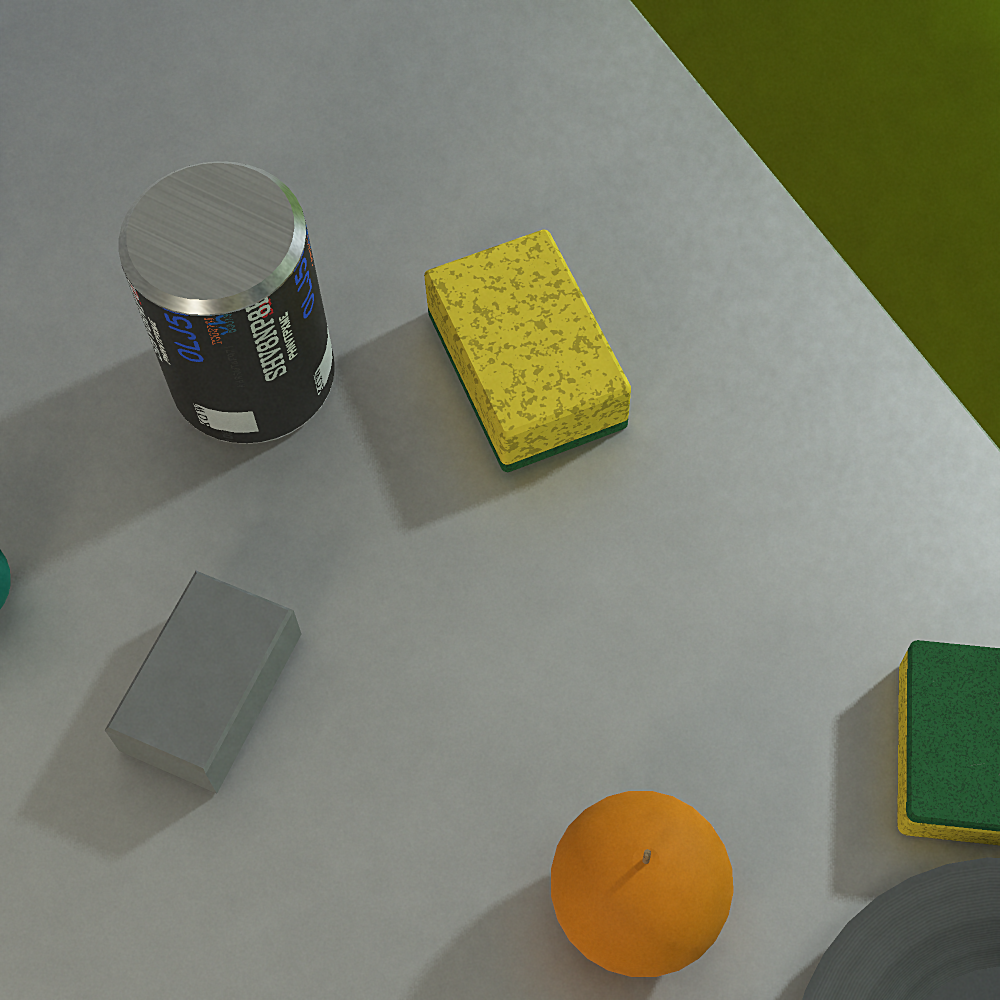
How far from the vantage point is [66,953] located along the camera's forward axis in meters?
0.63

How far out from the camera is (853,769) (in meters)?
0.66

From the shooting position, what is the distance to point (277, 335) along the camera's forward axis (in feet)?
2.19

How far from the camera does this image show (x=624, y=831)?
589 mm

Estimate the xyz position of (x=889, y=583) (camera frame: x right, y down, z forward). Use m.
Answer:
(0.163, 0.035, 0.695)

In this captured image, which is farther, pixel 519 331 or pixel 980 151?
pixel 980 151

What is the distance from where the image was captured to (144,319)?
67.0 centimetres

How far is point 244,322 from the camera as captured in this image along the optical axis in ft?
2.12

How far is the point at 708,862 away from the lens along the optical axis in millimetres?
588

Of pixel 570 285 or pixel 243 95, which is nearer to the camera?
pixel 570 285

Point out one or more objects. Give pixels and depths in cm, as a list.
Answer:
- sponge (527, 350): 71.2 cm
- can (230, 299): 63.7 cm

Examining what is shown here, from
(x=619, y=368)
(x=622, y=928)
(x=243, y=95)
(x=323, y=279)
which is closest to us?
(x=622, y=928)

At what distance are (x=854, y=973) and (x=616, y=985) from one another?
0.288ft

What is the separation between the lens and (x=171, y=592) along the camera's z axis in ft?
2.30

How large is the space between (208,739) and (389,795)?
2.95 inches

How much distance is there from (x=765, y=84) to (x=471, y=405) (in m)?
0.72

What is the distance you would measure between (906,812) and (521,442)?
8.52 inches

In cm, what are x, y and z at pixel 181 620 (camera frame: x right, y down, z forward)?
(-12.7, 4.8, 66.5)
